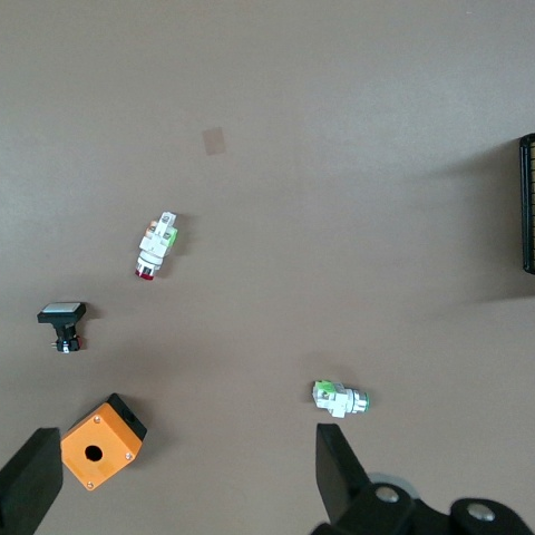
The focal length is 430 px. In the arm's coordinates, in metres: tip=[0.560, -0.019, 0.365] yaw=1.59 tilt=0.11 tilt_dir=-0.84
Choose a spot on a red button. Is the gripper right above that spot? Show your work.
Red button: at (156, 245)
Where the gripper would land: (236, 274)
Offset right in the image ≈ -0.089 m
Offset up in the image ≈ 0.040 m
Image right, in the arm's axes = (cos(yaw), sin(yaw)) = (cos(1.59), sin(1.59)) = (-0.019, 1.000)
Image up, in the arm's axes = (-sin(yaw), cos(yaw)) = (-1.000, -0.019)
Move = offset right × image right + offset up × image up = -0.089 × (-0.019, 1.000) + 0.040 × (-1.000, -0.019) = (-0.038, -0.090) m
Target = tip + move = (0.560, -0.019) + (-0.038, -0.090) = (0.522, -0.109) m
Length of the move = √((-0.038)² + (-0.090)²) = 0.098 m
Lined up (within 0.02 m)? 0.098 ≥ 0.02, so no
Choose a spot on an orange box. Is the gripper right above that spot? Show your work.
Orange box: at (101, 439)
Where the gripper would land: (236, 274)
Offset right in the image ≈ -0.156 m
Offset up in the image ≈ -0.184 m
Image right, in the arm's axes = (cos(yaw), sin(yaw)) = (cos(1.59), sin(1.59)) = (-0.019, 1.000)
Image up, in the arm's axes = (-sin(yaw), cos(yaw)) = (-1.000, -0.019)
Move = offset right × image right + offset up × image up = -0.156 × (-0.019, 1.000) + (-0.184) × (-1.000, -0.019) = (0.187, -0.153) m
Target = tip + move = (0.560, -0.019) + (0.187, -0.153) = (0.747, -0.172) m
Length of the move = √(0.187² + (-0.153)²) = 0.242 m
Lined up (within 0.02 m)? 0.242 ≥ 0.02, so no
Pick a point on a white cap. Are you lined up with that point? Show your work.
White cap: at (62, 323)
Where the gripper would land: (236, 274)
Offset right in the image ≈ -0.207 m
Offset up in the image ≈ -0.053 m
Image right, in the arm's axes = (cos(yaw), sin(yaw)) = (cos(1.59), sin(1.59)) = (-0.019, 1.000)
Image up, in the arm's axes = (-sin(yaw), cos(yaw)) = (-1.000, -0.019)
Move = offset right × image right + offset up × image up = -0.207 × (-0.019, 1.000) + (-0.053) × (-1.000, -0.019) = (0.057, -0.206) m
Target = tip + move = (0.560, -0.019) + (0.057, -0.206) = (0.617, -0.225) m
Length of the move = √(0.057² + (-0.206)²) = 0.214 m
Lined up (within 0.02 m)? 0.214 ≥ 0.02, so no
